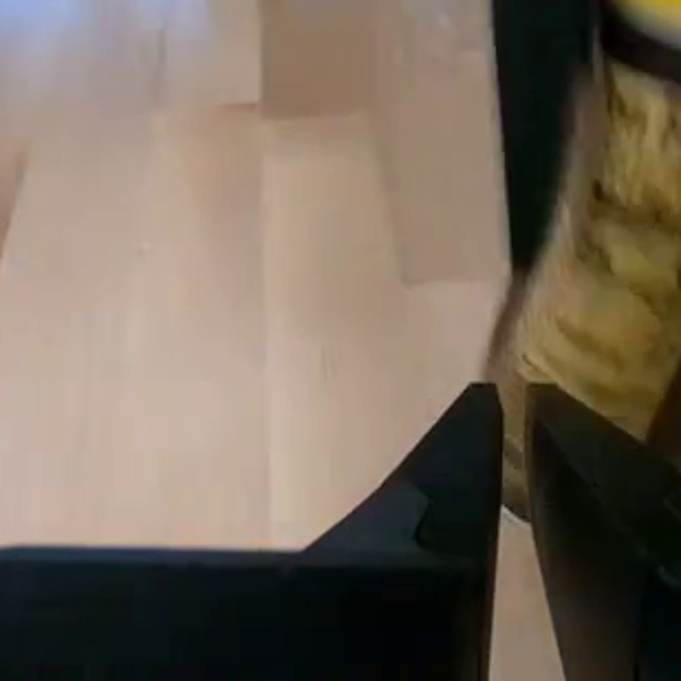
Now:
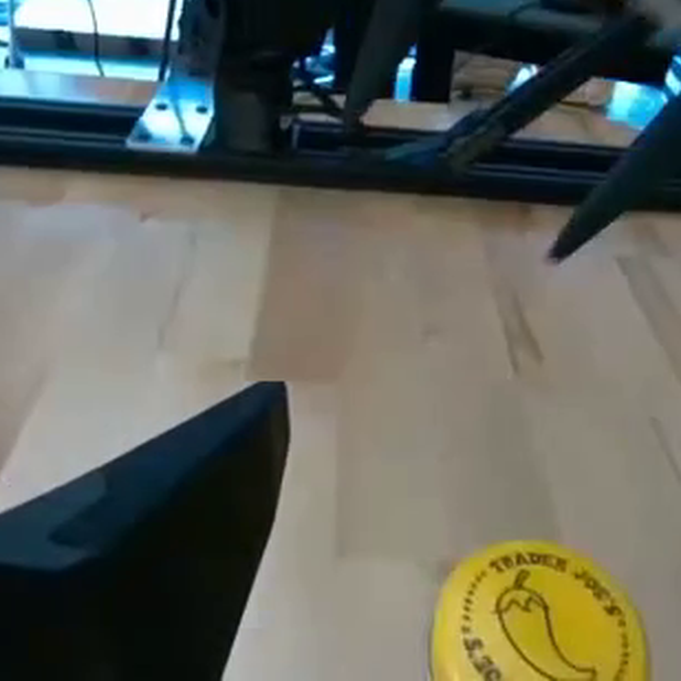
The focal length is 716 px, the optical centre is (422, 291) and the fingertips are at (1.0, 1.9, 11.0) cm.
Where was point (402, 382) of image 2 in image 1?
[440, 102]
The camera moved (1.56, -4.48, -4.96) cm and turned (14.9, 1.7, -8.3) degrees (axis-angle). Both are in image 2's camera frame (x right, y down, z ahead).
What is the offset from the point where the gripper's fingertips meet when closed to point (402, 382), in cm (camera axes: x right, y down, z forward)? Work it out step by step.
Match in image 1: (440, 102)
Lens distortion: small
With the camera's turn undone = (440, 102) rotated by (-14.9, -1.7, 8.3) degrees = (431, 295)
Shift in y = 295 - 382 = -87 px
Pixels from centre = 295 - 291 = 4 px
Depth = (focal length × move down - pixels from centre × move ahead) / shift = (716 × (-4.48) - 4 × (-4.96)) / (-87) = (-3207.68 - (-19.84)) / (-87) = -3187.84 / (-87) = 36.6 cm
Right of the camera = (x - centre x) × depth / focal length = (402 - 422) × 36.6 / 716 = -1.0 cm
Down from the camera = (y - centre y) × depth / focal length = (382 - 291) × 36.6 / 716 = 4.7 cm
From the fingertips = (right, down, depth) - fingertips = (-1.0, 4.7, 36.6) - (1.0, 1.9, 11.0) = (-2.0, 2.8, 25.6) cm
Between the fingers? no
